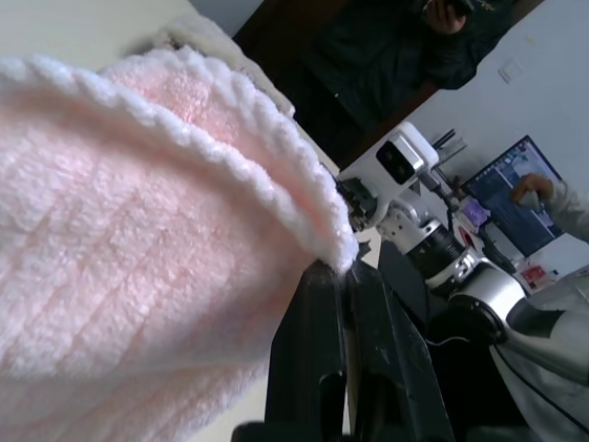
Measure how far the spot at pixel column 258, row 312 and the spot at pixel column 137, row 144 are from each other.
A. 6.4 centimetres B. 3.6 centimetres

A

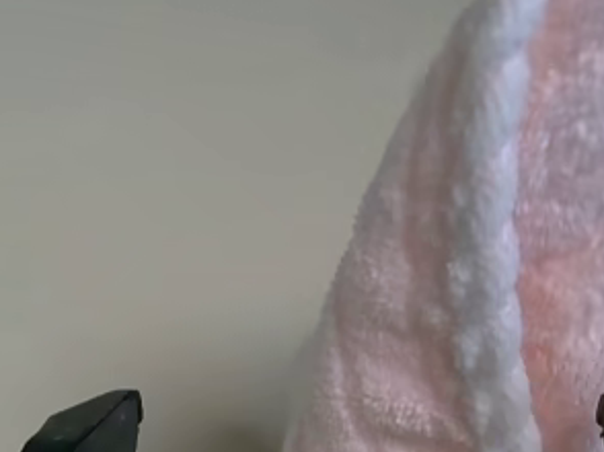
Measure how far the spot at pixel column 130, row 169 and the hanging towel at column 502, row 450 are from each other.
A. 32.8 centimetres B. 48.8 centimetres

A

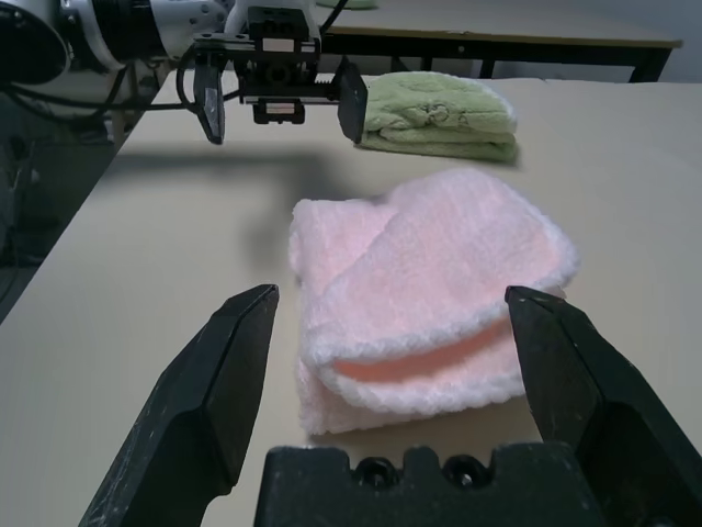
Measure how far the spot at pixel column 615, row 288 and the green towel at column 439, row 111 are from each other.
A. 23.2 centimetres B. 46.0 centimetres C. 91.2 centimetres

A

